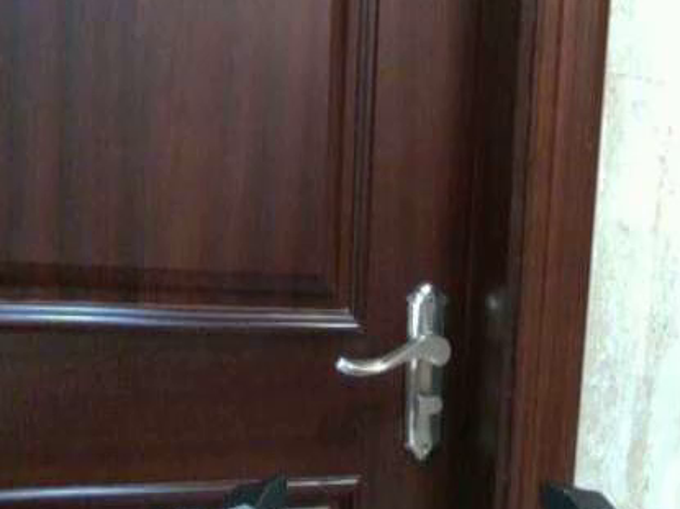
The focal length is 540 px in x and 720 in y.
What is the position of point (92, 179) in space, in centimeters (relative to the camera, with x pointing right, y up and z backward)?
(-22.9, 5.1, -53.2)

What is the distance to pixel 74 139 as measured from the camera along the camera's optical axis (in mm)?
529

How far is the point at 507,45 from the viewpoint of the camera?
1.673 ft

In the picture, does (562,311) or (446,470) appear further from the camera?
(446,470)

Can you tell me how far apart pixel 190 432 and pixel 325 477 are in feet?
0.47

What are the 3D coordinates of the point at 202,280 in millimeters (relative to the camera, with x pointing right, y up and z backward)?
(-135, -20, -549)

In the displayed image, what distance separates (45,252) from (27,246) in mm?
15

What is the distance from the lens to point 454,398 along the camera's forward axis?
1.890ft

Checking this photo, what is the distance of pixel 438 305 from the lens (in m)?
0.57

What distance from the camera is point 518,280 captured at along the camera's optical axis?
488mm

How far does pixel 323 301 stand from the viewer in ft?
1.86

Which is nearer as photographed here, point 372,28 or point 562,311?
point 562,311

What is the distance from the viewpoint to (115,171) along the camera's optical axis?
53.5cm

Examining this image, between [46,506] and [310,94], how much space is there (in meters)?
0.40

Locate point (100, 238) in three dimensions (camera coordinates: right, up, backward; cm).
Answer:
(-22.5, 1.0, -53.5)

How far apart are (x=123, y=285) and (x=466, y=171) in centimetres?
35.8

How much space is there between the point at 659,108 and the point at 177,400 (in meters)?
0.52

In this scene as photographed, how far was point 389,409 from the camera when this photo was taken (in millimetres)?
577

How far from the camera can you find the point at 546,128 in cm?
47.9

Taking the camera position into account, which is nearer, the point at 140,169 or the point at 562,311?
the point at 562,311
